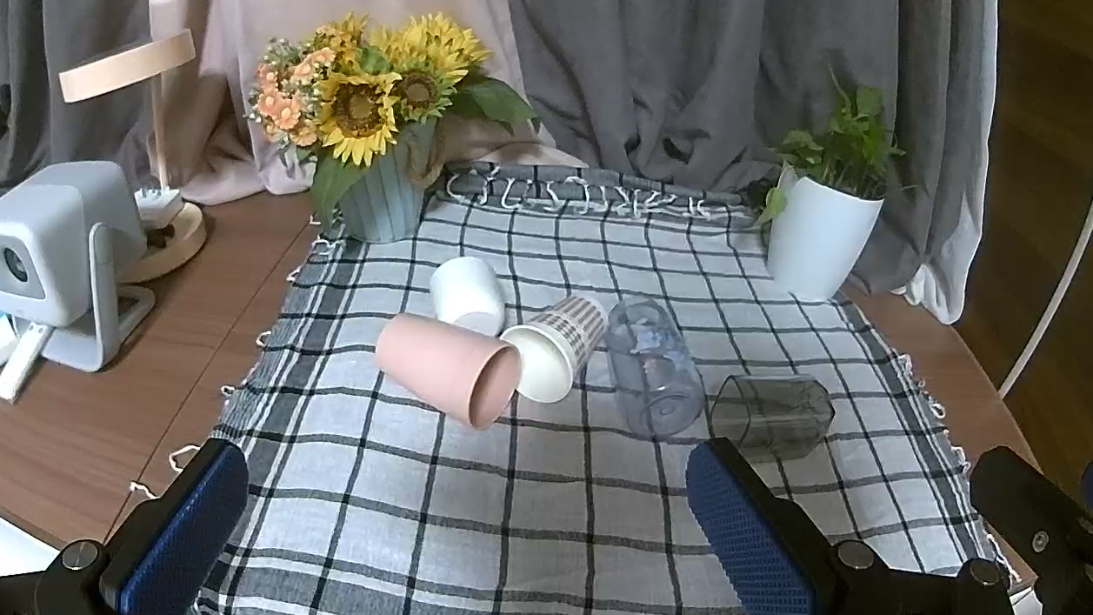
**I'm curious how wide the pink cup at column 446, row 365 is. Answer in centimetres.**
approximately 6.6 cm

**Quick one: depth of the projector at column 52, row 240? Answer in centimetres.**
approximately 36.7 cm

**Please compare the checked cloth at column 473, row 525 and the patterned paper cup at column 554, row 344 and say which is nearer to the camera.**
the checked cloth

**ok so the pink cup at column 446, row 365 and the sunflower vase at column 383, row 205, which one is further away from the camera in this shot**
the sunflower vase

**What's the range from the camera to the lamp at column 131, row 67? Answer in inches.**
approximately 17.5 in

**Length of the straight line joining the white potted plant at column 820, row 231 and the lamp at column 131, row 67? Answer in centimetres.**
approximately 77.7 cm

